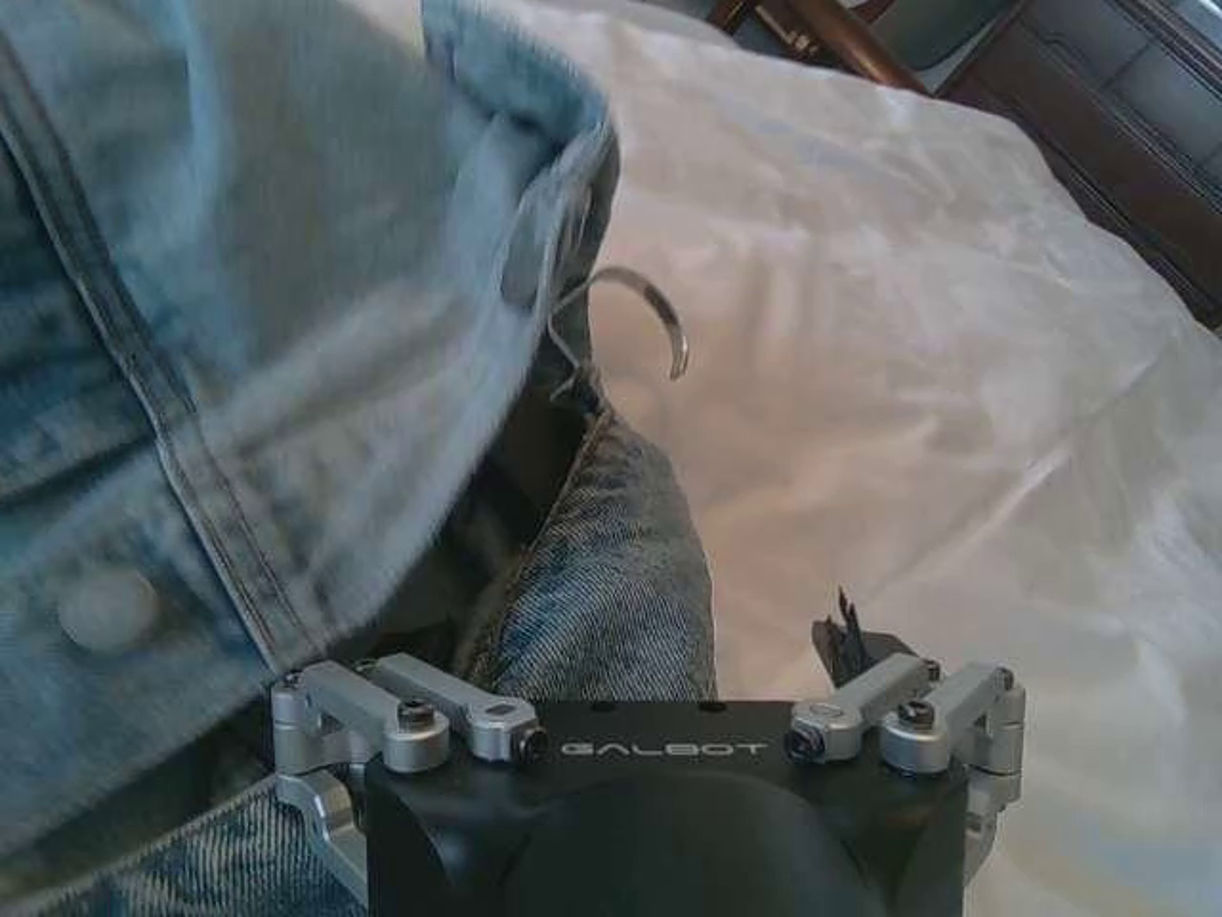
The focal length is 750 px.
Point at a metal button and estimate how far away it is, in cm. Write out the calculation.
Pixel: (107, 612)
Endpoints: (78, 578), (140, 640)
Size in pixels = √((140 - 78)² + (640 - 578)²) = 88 px
Physical size ≈ 1.8 cm
Distance from the camera = focal length · physical size / size in pixels = 750 · 1.8 / 88 = 15.3 cm
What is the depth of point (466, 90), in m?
0.202
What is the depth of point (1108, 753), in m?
0.330
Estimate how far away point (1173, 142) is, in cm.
215.7
